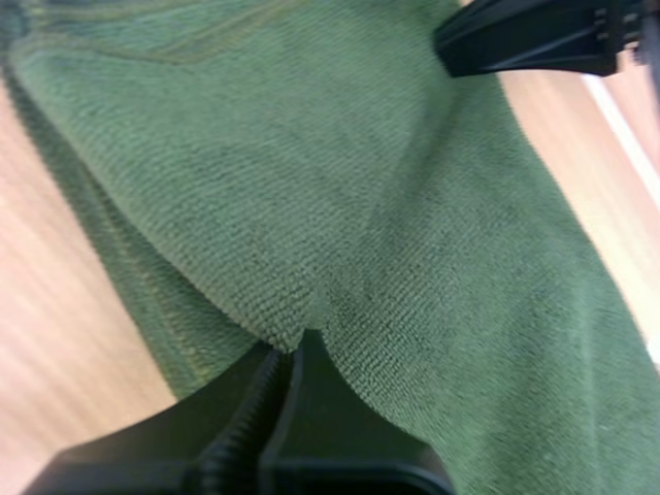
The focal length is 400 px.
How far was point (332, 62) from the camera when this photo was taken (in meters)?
0.166

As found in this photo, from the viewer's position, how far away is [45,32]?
0.404ft

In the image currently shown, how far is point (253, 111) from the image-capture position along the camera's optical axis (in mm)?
146

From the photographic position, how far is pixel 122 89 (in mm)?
127

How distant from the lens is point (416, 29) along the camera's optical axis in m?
0.189

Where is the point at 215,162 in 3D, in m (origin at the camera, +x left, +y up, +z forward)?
(0.040, 0.027, 0.131)

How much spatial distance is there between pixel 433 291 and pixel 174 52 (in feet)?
0.429

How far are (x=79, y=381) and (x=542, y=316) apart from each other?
18.6 cm

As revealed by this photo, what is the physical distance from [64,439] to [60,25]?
0.425 ft

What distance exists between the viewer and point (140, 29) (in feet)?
0.451

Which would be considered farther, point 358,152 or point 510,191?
point 510,191

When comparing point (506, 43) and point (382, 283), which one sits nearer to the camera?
point (382, 283)

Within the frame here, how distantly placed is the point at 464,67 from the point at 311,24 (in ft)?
0.248

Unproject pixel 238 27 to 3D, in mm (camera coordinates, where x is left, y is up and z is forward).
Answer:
(37, 83, 151)

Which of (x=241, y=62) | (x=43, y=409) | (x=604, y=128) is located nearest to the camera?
(x=43, y=409)

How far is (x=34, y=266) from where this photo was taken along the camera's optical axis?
12.4cm

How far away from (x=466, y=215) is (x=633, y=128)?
0.596 feet

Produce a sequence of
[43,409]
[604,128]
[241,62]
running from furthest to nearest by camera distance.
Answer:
1. [604,128]
2. [241,62]
3. [43,409]

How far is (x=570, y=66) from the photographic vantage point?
17.1 centimetres

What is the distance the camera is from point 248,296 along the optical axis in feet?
0.397

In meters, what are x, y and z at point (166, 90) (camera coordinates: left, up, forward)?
(0.058, 0.053, 0.135)

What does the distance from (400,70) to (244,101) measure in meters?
0.076

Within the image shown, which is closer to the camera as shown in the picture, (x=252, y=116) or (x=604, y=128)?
(x=252, y=116)
